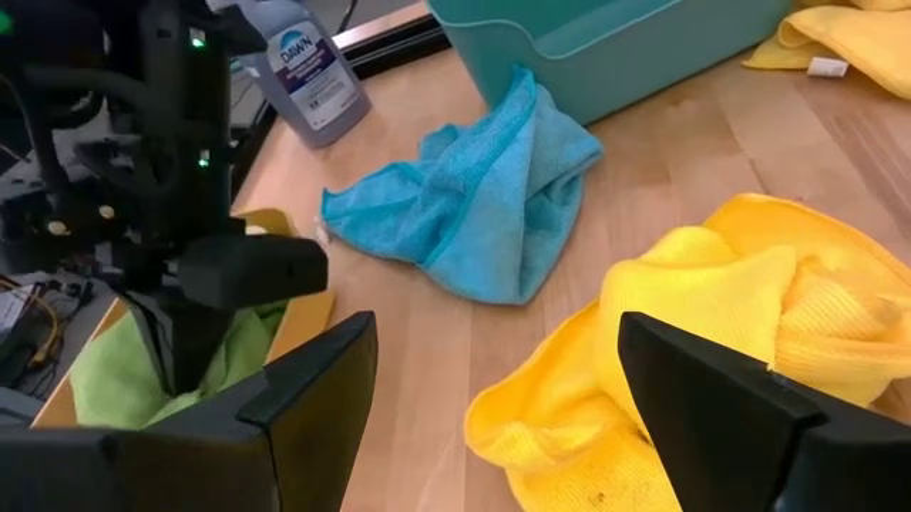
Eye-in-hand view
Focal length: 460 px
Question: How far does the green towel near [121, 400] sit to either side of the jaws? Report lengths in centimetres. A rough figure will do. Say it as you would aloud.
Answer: left by twenty centimetres

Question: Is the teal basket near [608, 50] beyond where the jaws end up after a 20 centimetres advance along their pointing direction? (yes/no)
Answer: yes

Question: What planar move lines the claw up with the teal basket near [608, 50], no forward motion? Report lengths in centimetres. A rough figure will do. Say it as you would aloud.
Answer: right by nine centimetres, then up by nine centimetres

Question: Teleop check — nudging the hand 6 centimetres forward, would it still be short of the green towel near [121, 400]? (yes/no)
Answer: yes

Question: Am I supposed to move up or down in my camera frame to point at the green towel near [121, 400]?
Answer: down

